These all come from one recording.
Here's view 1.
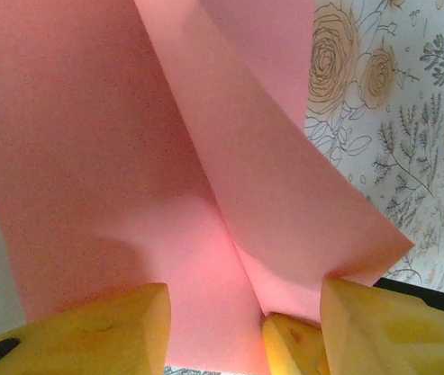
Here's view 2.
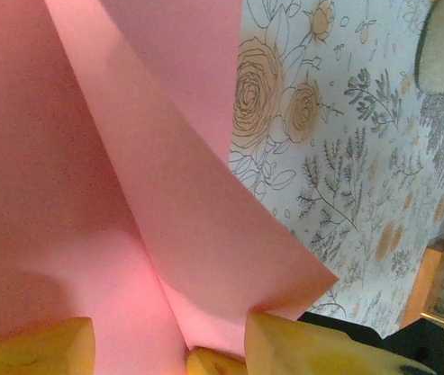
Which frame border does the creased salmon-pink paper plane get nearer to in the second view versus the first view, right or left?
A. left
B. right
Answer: A
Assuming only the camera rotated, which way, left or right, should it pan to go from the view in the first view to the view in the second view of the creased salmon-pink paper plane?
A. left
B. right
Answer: B
